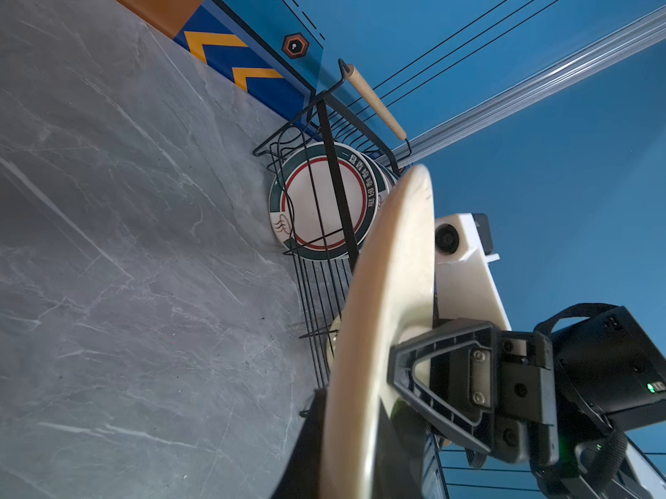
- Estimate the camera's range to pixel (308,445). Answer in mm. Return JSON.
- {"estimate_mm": 70}
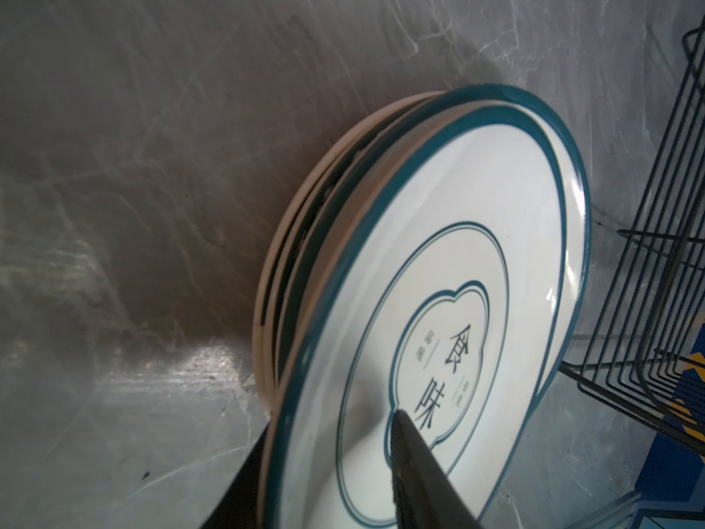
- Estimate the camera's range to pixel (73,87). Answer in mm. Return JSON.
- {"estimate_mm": 79}
